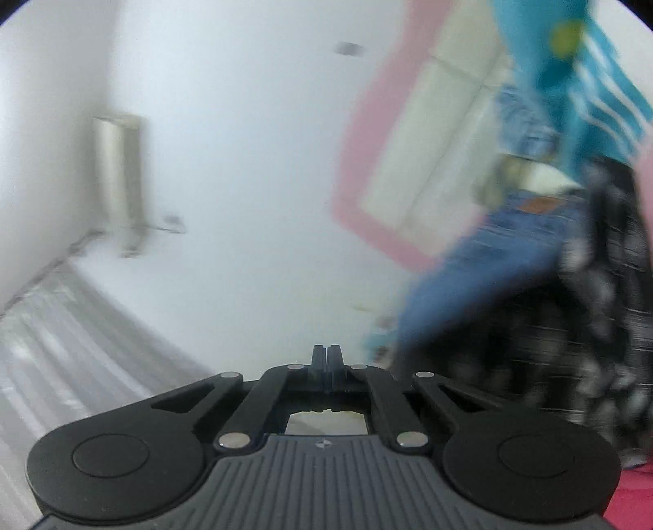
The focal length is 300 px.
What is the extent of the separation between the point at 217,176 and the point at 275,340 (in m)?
0.88

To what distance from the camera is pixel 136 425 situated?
0.189ft

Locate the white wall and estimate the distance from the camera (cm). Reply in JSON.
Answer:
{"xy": [244, 162], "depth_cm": 124.0}

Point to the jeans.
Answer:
(489, 265)

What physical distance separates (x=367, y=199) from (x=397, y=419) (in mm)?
1054

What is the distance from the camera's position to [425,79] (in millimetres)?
715

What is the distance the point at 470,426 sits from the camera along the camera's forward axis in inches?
2.39

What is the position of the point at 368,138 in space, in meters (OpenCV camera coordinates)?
(0.148, -0.474, 0.919)

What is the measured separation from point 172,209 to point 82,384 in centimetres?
111.9

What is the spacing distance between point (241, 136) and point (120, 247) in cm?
134.8

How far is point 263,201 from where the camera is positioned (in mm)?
1302

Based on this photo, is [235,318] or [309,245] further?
[235,318]

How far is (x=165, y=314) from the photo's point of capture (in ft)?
5.17

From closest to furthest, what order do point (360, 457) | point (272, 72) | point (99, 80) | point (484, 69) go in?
point (360, 457) < point (484, 69) < point (272, 72) < point (99, 80)

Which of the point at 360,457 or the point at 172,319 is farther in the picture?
the point at 172,319

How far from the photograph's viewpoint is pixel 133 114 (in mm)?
1387

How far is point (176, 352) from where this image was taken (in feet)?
4.87

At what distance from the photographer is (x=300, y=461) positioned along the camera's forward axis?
5.4 cm

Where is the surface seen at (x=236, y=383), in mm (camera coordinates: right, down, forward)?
(-26, 31, 86)
